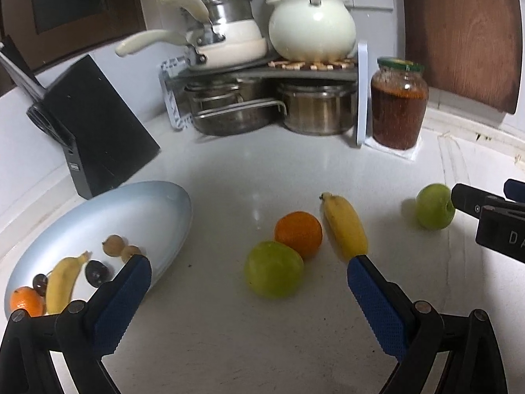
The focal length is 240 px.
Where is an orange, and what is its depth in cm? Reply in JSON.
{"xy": [298, 230], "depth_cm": 20.8}
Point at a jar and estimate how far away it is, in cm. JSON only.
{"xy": [398, 85], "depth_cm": 28.3}
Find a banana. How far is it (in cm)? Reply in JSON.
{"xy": [344, 221], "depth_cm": 21.9}
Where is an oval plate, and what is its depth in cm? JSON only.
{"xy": [152, 214], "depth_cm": 29.7}
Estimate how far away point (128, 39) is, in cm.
27.0
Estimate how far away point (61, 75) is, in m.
0.253
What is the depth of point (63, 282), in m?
0.193
